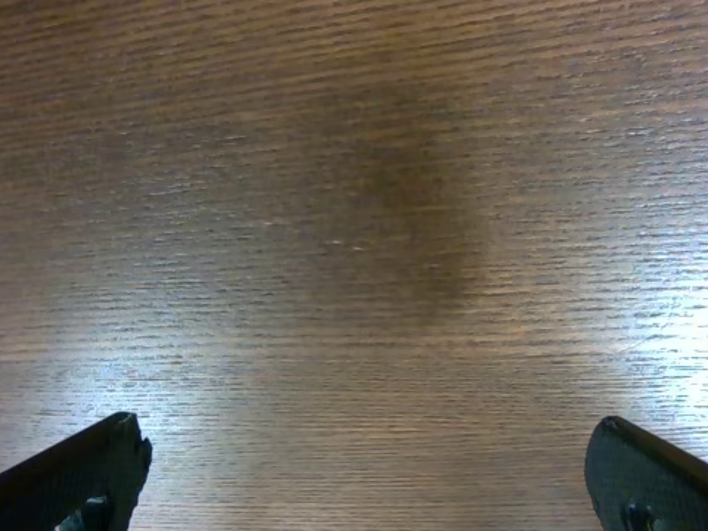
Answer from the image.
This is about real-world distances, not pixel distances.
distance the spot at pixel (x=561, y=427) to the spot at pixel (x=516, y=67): 101 millimetres
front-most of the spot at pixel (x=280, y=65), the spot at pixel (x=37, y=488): the spot at pixel (x=37, y=488)
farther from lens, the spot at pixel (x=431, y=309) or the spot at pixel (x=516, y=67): the spot at pixel (x=431, y=309)
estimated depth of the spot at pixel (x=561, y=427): 139 millimetres
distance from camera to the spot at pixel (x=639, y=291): 123 millimetres
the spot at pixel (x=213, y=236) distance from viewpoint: 142 millimetres
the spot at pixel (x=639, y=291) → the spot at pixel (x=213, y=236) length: 119 millimetres
